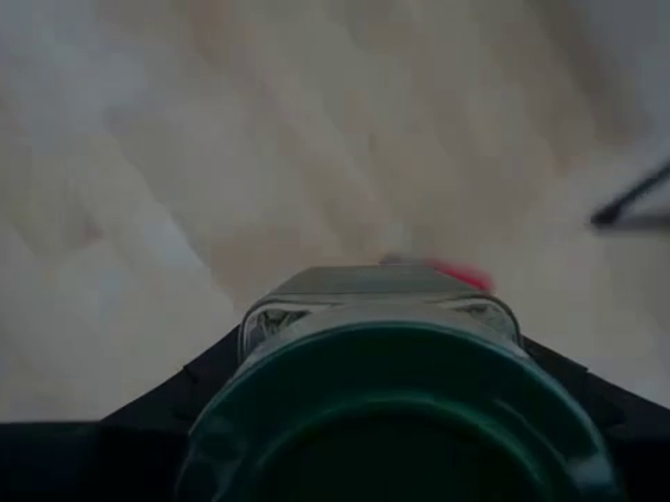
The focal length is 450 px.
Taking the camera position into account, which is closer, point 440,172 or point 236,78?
point 236,78

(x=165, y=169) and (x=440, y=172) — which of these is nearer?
(x=165, y=169)

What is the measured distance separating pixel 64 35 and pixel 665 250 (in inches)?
18.38

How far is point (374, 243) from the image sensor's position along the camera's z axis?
1.072 feet

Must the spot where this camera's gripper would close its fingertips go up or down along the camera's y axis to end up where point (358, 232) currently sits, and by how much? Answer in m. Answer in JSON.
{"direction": "up", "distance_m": 0.032}

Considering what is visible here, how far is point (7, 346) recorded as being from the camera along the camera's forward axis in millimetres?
291

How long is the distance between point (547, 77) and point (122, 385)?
38.0 centimetres

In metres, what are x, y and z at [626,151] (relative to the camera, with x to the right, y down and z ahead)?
(0.227, -0.078, 0.355)

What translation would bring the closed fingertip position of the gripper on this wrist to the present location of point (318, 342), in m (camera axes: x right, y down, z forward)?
(-0.010, -0.007, -0.052)

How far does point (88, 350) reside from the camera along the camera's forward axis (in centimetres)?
29.9

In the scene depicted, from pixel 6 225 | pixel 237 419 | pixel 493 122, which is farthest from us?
pixel 493 122

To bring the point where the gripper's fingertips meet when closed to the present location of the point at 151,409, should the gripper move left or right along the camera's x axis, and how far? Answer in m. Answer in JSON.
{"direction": "left", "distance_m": 0.033}

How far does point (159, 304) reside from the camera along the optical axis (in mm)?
305

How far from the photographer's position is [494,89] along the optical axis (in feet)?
1.102

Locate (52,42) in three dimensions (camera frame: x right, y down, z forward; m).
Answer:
(-0.183, -0.135, 0.287)

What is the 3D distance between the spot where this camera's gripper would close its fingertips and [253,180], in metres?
0.222

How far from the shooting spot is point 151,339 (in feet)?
1.002

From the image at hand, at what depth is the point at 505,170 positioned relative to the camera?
340 millimetres

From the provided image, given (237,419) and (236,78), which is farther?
(236,78)

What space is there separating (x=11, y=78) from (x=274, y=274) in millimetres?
211

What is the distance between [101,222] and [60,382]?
4.39 inches

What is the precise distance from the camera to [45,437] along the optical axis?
35 mm

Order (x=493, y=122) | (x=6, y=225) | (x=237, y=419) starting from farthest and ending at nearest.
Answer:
(x=493, y=122), (x=6, y=225), (x=237, y=419)

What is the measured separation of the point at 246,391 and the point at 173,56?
30.1cm

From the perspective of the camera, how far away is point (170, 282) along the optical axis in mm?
306

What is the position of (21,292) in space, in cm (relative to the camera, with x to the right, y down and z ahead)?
(-20.6, 2.7, 29.1)

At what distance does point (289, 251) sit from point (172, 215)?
8.3 cm
